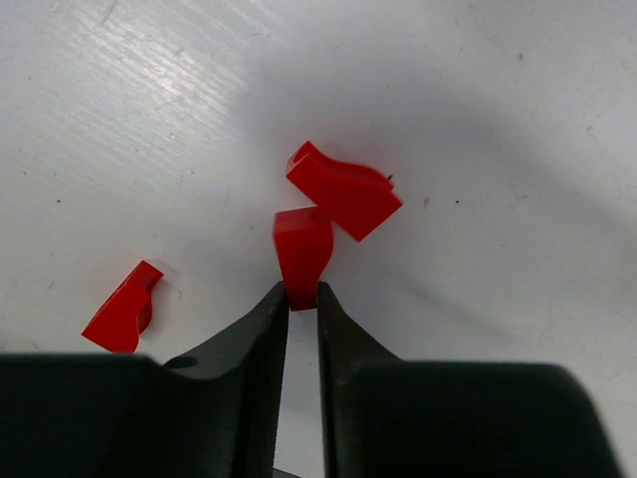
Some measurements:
Query: What depth would a depth sensor at the camera report for the desk at pixel (517, 119)?
1) 119 millimetres 2) 204 millimetres 3) 69 millimetres
Result: 1
Query: What depth would a depth sensor at the camera report for point (125, 163)?
1) 124 millimetres 2) 78 millimetres 3) 49 millimetres 4) 31 millimetres
Result: 1
Query: What depth would a depth sensor at the camera report for point (624, 319)?
1) 245 millimetres 2) 159 millimetres
Result: 2
